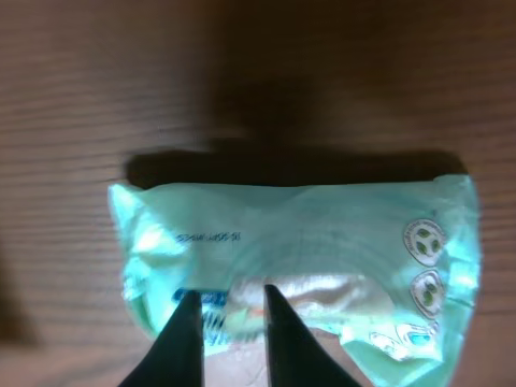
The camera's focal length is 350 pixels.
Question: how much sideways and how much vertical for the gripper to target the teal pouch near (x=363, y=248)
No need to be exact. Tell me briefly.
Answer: About 4 cm right and 1 cm up.

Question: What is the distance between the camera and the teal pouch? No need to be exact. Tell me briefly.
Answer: That's 10 cm.

